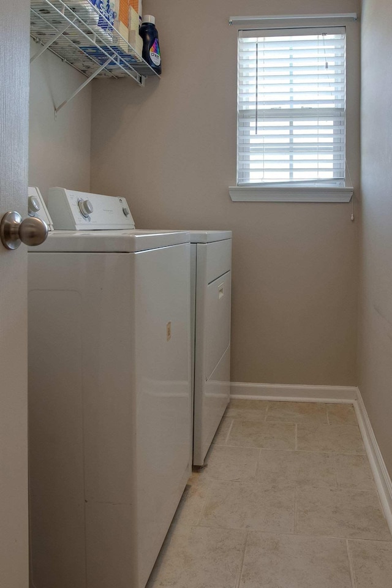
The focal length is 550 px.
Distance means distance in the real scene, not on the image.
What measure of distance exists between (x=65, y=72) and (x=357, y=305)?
6.05 ft

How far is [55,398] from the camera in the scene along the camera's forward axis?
1.24m

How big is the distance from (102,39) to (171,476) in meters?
1.76

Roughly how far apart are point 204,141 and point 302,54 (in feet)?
2.16

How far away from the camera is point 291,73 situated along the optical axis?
9.29 ft

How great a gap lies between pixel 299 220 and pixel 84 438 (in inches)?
76.4

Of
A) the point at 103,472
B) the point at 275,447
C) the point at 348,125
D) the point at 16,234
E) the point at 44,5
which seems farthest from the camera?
the point at 348,125

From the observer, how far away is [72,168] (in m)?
2.74

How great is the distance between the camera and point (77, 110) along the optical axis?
2.77 m

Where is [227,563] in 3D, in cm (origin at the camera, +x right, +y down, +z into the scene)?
(9, 74, 152)

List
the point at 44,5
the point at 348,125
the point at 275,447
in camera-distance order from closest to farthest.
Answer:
the point at 44,5 < the point at 275,447 < the point at 348,125

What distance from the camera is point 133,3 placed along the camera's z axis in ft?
8.52

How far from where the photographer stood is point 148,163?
295cm

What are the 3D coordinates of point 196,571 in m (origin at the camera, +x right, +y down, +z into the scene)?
(0.00, 0.75, 1.48)

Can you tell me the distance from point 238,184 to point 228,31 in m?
0.78

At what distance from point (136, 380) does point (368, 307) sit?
1.49 m

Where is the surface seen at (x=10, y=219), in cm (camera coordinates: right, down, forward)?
(-25, -10, 73)

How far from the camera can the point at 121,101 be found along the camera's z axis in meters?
2.92

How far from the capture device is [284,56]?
9.25ft

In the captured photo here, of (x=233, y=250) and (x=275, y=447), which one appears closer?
(x=275, y=447)

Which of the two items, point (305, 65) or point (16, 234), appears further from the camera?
point (305, 65)

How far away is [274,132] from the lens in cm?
287

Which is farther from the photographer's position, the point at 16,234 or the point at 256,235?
the point at 256,235
